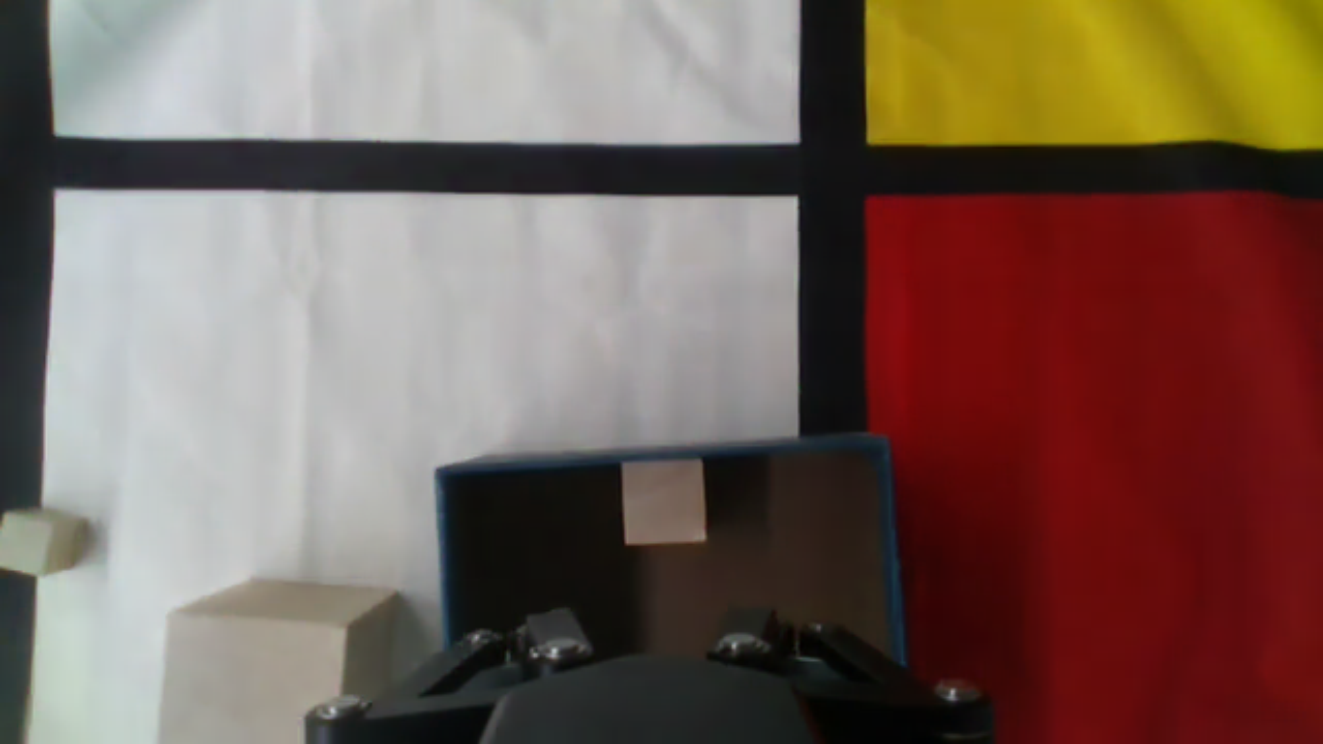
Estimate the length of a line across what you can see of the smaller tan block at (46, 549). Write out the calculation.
Actual span ≈ 2.3 cm
Endpoints: (46, 509), (46, 573)
Span in the image = 573 - 509 = 64 px
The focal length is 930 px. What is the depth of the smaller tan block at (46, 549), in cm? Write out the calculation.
Depth = focal length * actual span / span in the image = 930 * 2.3 / 64 = 33.4 cm
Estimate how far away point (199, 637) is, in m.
0.287
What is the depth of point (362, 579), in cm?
34.5
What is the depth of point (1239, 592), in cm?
34.9
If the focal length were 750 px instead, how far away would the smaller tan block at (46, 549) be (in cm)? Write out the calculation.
Depth = focal length * actual span / span in the image = 750 * 2.3 / 64 = 27.0 cm
